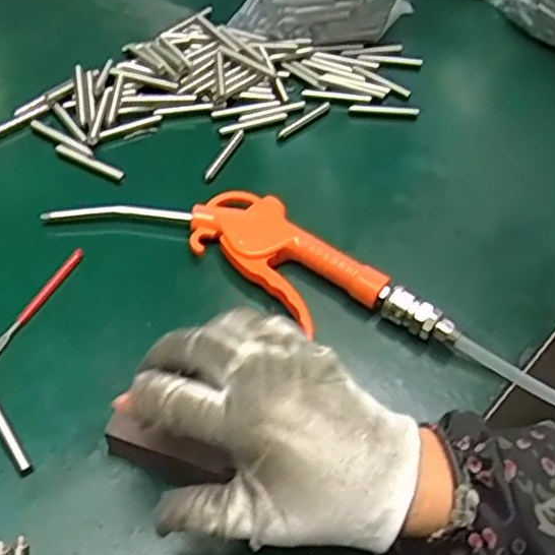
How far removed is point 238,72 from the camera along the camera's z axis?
23.22 inches

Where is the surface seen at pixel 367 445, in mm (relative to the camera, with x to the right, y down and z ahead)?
(39, 73, 295)

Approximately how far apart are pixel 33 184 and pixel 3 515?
0.25 meters

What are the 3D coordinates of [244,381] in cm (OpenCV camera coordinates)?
(-1.4, 4.5, 29.4)

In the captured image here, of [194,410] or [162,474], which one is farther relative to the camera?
[162,474]

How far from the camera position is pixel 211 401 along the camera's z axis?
292 millimetres

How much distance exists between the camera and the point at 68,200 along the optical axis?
0.51 meters

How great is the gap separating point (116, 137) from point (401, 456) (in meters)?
0.35

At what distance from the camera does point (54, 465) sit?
371mm

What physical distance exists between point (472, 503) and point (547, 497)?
0.04 metres

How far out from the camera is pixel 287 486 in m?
0.28

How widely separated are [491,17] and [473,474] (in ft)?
1.84

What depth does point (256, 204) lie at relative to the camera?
48.4 cm

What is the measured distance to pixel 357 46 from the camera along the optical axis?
63.2 centimetres

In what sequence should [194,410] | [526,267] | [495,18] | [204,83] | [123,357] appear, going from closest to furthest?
[194,410] < [123,357] < [526,267] < [204,83] < [495,18]

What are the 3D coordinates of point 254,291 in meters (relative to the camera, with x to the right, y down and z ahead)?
(-0.015, 0.009, 0.456)

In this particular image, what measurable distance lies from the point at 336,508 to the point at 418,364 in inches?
6.58

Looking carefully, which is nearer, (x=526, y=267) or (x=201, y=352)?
(x=201, y=352)

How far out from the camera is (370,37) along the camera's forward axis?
0.64 metres

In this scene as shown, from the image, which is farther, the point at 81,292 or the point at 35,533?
the point at 81,292

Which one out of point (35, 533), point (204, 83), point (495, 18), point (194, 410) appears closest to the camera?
point (194, 410)

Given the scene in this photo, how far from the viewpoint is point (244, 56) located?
1.929ft

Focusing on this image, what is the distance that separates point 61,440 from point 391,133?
35.7 centimetres
